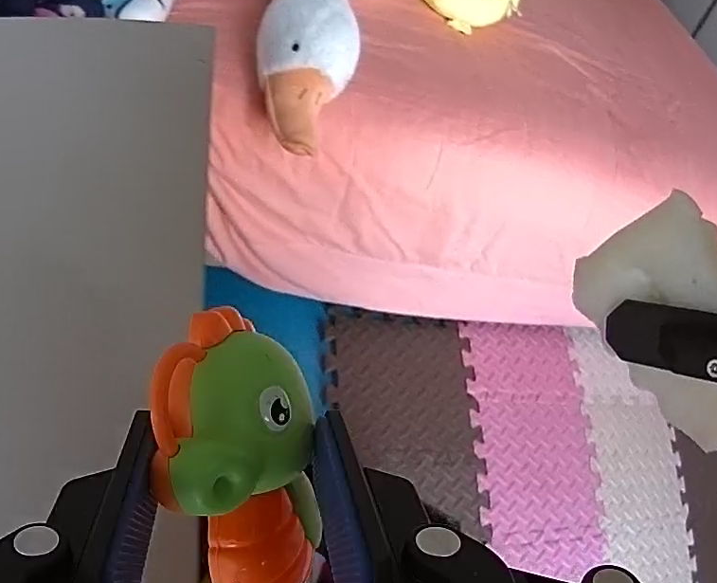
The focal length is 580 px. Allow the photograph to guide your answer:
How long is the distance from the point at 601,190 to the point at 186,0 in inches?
29.37

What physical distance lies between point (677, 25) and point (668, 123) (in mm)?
737

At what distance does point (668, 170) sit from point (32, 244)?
1.099 m

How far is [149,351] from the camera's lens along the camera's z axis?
0.208m

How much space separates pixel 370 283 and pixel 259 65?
45.5cm

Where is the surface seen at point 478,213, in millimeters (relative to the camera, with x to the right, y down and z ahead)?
(197, -124, 931)

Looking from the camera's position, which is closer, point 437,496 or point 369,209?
point 369,209

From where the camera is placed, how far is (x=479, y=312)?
1.169 meters

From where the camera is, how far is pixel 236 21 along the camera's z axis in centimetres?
79.1

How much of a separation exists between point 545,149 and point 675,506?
2.857 ft

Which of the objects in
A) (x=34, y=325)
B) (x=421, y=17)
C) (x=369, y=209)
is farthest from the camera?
(x=421, y=17)

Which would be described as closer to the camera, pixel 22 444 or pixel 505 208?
pixel 22 444

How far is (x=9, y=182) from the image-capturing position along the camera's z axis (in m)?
0.226

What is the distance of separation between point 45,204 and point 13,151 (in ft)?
0.131

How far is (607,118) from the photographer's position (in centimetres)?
101.1

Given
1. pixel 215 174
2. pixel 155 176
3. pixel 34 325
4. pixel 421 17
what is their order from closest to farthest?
pixel 34 325 → pixel 155 176 → pixel 215 174 → pixel 421 17

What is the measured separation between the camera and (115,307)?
213 mm

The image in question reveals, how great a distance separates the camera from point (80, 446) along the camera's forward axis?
18.0 cm

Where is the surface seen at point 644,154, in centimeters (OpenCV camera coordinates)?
(55.1, -25.3, 99.3)

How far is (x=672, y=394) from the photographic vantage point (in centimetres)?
17.3

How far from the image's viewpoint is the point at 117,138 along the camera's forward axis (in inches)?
10.19

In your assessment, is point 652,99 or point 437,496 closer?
point 437,496

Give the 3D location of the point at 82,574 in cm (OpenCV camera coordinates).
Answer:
(-3.5, 3.8, 6.5)
